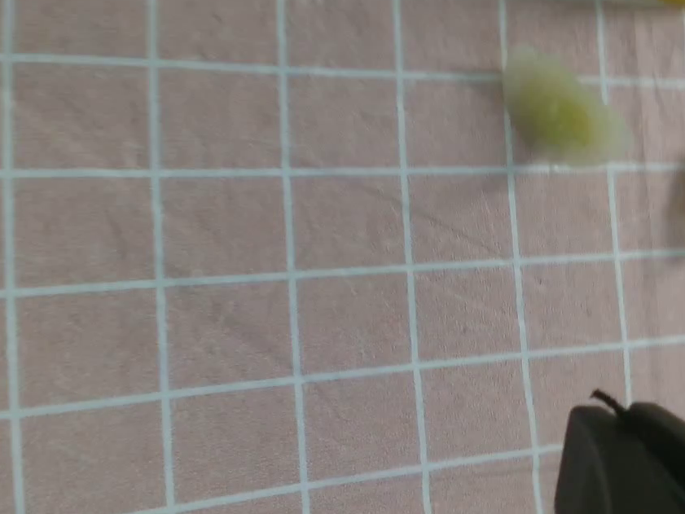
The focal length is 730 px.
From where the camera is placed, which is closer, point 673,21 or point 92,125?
point 92,125

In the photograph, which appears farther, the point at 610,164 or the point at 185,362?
the point at 610,164

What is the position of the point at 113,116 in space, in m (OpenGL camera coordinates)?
(-0.083, 0.051, -0.266)

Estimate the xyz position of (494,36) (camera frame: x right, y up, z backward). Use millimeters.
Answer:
(65, 95, -321)

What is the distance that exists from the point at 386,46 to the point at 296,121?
51mm

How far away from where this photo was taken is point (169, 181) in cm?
27.1

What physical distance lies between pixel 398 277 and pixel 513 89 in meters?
0.099

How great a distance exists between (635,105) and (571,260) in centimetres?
8.2

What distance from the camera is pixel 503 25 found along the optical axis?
324mm

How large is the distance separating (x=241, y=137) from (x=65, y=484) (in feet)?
0.459

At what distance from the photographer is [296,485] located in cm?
27.7

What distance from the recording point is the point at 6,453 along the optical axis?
24.7 centimetres

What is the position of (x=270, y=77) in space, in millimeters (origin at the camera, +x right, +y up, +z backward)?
(-28, 69, -287)

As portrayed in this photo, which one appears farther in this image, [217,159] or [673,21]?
[673,21]

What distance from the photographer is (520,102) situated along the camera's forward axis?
0.323 metres

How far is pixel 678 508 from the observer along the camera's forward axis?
88 mm

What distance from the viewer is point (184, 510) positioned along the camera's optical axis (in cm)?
26.3

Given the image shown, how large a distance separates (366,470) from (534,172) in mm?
146

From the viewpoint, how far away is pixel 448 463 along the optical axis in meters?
0.296

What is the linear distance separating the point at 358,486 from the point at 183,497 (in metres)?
0.067

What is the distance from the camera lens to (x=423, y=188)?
304 mm
